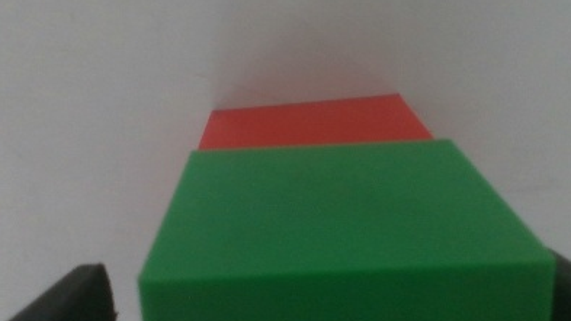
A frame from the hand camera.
Prompt: Specify the displacement of the fingertips to the green cube, resolved along the gripper's left-right, up-down and forward-back axes.
Response: right by 1 mm / up by 25 mm / back by 30 mm

